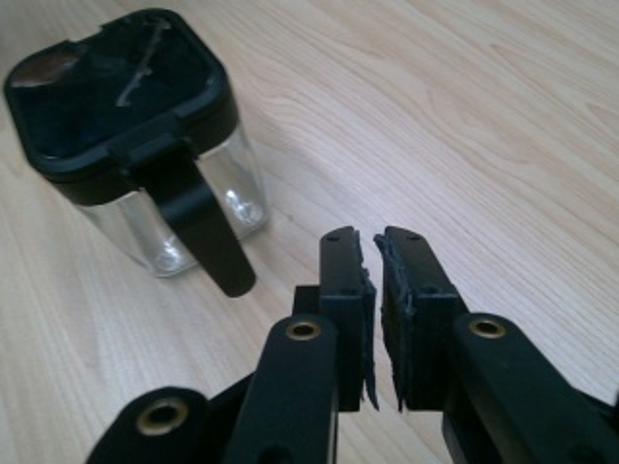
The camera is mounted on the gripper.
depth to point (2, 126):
28.9 centimetres
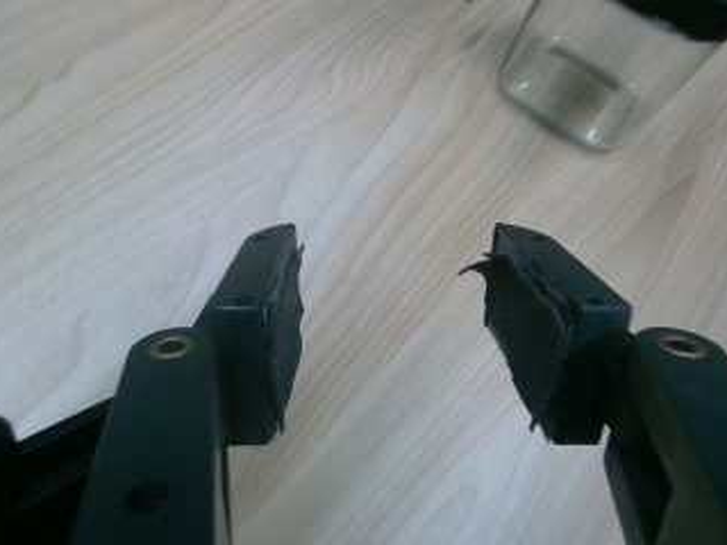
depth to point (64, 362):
15.5 centimetres
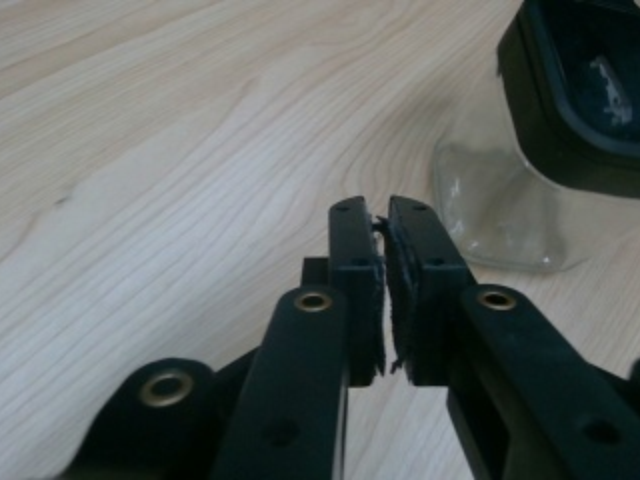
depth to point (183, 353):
15.8 centimetres
